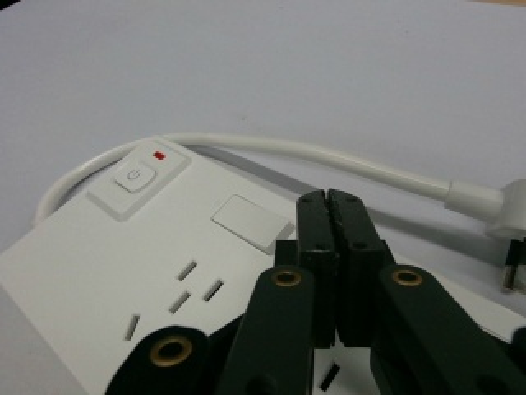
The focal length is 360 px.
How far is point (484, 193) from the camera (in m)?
0.120
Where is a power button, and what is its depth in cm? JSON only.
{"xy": [135, 176], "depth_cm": 14.8}
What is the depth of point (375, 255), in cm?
7.5
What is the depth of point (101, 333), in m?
0.108
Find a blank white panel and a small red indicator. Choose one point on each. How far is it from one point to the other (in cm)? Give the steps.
Blank white panel: at (252, 221), depth ≈ 12.6 cm
Small red indicator: at (160, 153), depth ≈ 15.5 cm
Gap in the image plane ≈ 5.1 cm
Depth gap = 15.5 − 12.6 = 2.9 cm
Distance = √(gap in the image plane² + depth gap²) = √(5.1² + 2.9²) = 5.9 cm
